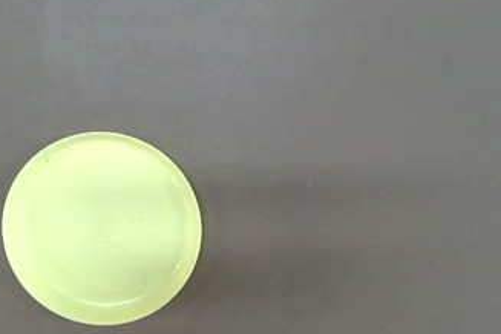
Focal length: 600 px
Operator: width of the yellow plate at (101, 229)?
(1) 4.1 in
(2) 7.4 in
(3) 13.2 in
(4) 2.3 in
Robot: 2
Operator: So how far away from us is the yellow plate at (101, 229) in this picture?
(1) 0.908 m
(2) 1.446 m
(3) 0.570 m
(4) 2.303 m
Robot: 3
